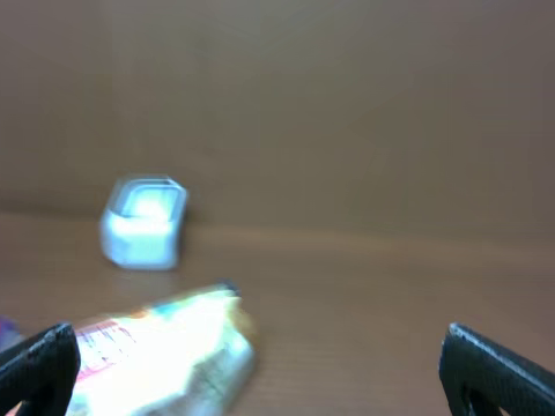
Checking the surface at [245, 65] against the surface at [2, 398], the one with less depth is the surface at [2, 398].
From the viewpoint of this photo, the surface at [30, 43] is 0.586 metres away.
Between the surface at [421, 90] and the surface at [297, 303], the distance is 0.354 metres.
